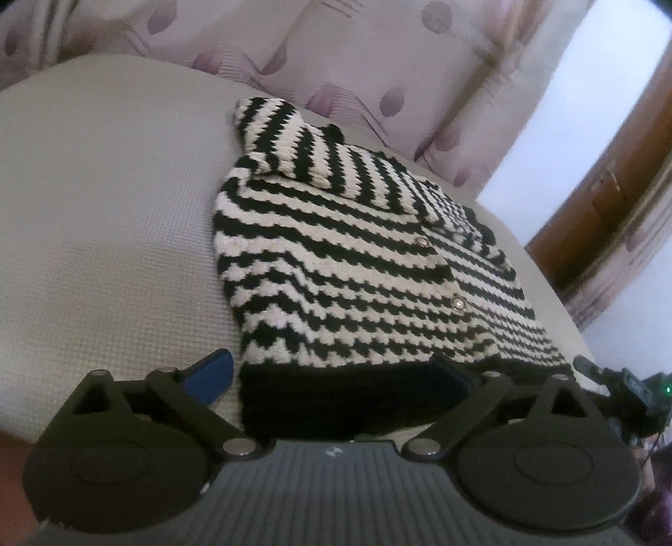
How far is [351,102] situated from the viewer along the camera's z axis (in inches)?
23.36

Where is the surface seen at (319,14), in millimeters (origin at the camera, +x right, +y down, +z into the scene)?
(-28, -475, 428)

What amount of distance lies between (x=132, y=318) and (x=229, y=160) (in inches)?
7.73

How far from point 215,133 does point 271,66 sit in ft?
1.020

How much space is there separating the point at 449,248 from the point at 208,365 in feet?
1.165

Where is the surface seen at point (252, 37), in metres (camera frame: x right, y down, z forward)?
(-0.154, -0.445, 0.451)

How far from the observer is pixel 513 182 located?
2.661ft

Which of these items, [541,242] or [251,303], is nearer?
[251,303]

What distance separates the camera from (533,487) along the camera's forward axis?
0.130 ft

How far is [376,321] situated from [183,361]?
0.135 m

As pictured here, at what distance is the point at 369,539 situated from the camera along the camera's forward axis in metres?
0.036

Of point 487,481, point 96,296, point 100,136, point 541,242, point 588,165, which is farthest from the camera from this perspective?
point 541,242

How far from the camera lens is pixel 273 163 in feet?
0.919

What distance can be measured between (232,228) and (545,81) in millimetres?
841

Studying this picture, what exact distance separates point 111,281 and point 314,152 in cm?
26.3

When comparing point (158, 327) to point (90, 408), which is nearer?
point (90, 408)

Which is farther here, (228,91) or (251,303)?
(228,91)

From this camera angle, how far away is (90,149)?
0.629ft

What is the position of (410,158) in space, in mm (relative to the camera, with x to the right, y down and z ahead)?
(182, -279, 713)

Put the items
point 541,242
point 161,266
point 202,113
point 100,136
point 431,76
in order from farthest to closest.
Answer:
point 541,242
point 431,76
point 202,113
point 100,136
point 161,266

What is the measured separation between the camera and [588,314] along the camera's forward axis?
4.039 ft

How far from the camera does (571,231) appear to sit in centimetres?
101.7

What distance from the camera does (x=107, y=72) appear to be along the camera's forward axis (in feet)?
0.994
